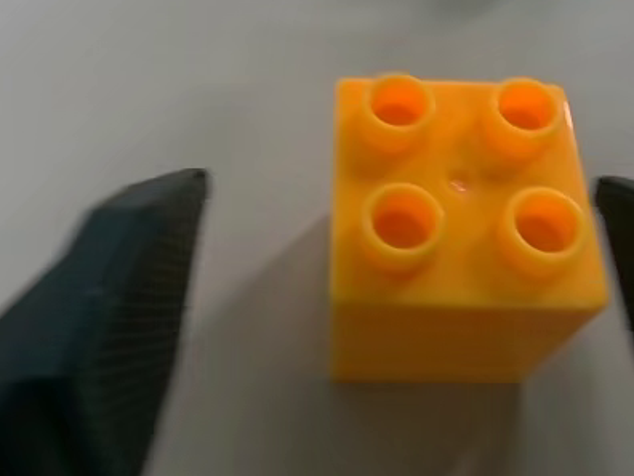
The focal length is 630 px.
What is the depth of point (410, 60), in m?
0.140
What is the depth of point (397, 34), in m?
0.144
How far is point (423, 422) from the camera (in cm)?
9.9
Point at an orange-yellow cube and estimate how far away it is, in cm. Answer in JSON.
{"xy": [466, 265], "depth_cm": 7.9}
